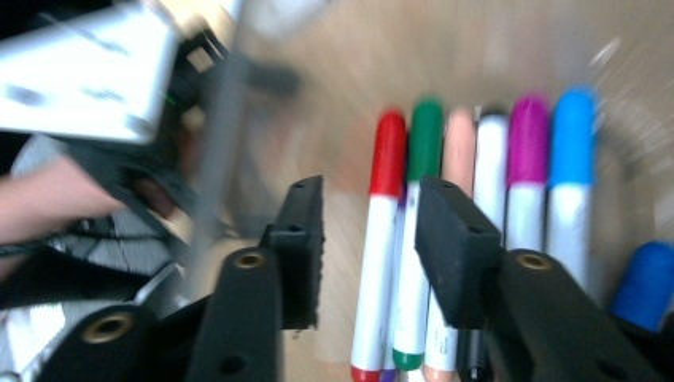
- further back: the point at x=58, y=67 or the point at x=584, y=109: The point at x=584, y=109
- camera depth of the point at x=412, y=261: 163mm
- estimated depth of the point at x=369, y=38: 235mm
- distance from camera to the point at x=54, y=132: 129mm
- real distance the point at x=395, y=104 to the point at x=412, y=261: 104mm
